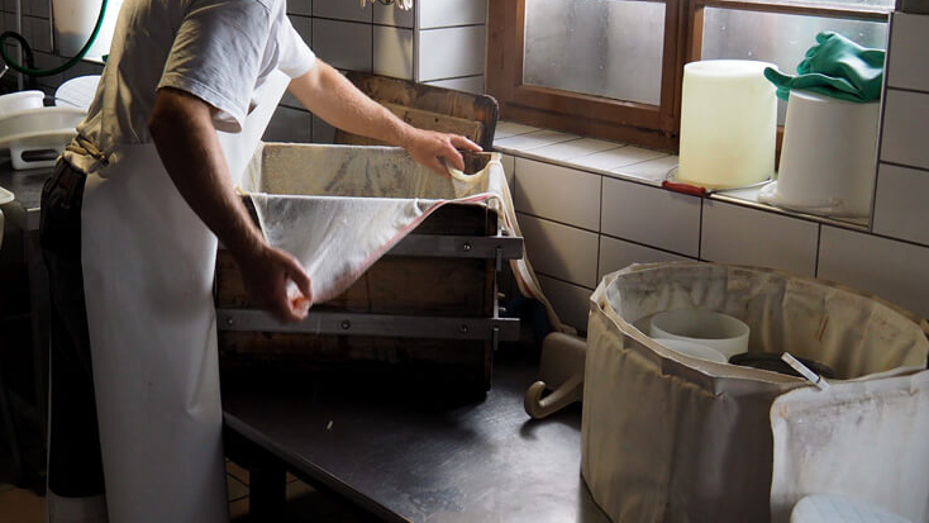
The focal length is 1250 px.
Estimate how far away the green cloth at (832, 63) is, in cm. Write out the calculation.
Opposite edges: (764, 69), (884, 73)
Physical size ≈ 20.7 cm
Size in pixels = √((884 - 764)² + (73 - 69)²) = 120 px
Depth = focal length × physical size / size in pixels = 1250 × 20.7 / 120 = 215.6 cm
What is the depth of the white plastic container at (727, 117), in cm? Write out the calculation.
Opposite edges: (726, 60), (726, 190)
Physical size ≈ 24.7 cm
Size in pixels = 190 - 60 = 130 px
Depth = focal length × physical size / size in pixels = 1250 × 24.7 / 130 = 237.5 cm
